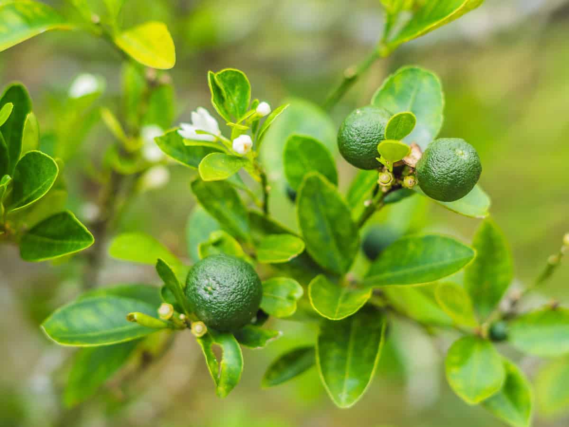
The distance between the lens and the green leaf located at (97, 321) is 29.5cm.
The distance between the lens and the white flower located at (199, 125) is 28.5cm.
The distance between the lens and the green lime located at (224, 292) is 26.8cm.
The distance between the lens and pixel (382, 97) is 30.7cm.
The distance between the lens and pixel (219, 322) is 27.2cm.
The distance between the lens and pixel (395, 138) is 26.7cm.
